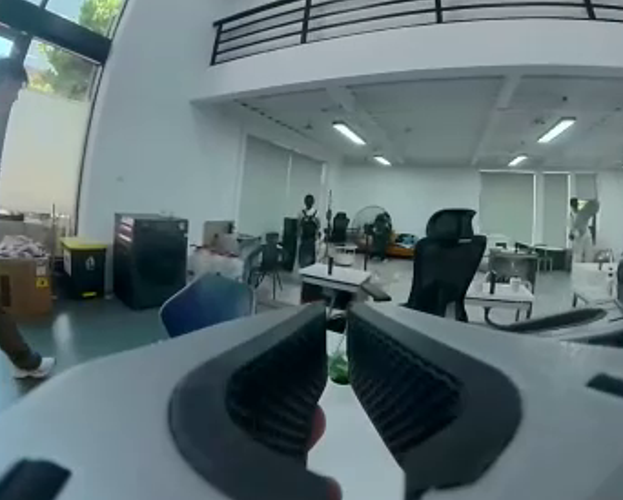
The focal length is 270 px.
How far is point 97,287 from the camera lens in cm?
238.0

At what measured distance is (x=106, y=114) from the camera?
232.1cm

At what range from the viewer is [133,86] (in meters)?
2.448

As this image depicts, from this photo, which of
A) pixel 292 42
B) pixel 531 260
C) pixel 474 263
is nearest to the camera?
pixel 474 263

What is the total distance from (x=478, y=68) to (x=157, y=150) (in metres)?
3.477

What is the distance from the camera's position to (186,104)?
3076 millimetres

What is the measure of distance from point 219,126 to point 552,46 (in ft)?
13.250

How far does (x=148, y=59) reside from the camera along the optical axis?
245.1 cm

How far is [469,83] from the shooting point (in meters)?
2.291

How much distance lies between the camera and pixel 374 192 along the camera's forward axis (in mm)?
5567

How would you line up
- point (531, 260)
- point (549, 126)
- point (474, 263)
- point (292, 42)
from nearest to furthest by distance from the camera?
point (474, 263), point (292, 42), point (549, 126), point (531, 260)

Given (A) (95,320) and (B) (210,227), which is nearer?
(A) (95,320)

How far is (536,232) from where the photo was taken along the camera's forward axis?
4715 millimetres

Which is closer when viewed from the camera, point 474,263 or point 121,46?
point 474,263

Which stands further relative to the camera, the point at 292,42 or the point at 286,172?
the point at 286,172

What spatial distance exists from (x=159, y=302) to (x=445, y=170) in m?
5.140

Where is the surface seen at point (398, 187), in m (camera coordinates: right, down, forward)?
(1.775, -1.237, 5.345)

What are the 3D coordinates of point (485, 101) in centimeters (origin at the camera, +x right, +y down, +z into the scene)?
(215.6, -171.3, 264.2)

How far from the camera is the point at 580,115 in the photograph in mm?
2465

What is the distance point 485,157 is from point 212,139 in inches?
199.16

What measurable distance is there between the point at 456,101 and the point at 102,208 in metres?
4.326

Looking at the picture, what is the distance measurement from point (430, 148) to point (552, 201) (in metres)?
2.857

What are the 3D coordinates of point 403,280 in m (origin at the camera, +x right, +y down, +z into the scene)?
(1.615, 0.575, 4.843)
